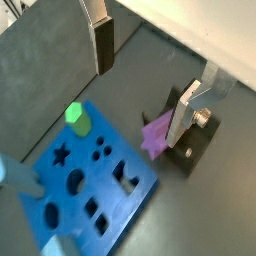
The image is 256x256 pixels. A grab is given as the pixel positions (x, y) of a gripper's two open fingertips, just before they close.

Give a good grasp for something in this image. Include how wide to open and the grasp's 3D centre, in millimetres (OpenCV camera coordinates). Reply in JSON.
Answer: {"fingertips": [[69, 134], [90, 109]], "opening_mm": 62, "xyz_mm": [-100, -12, 354]}

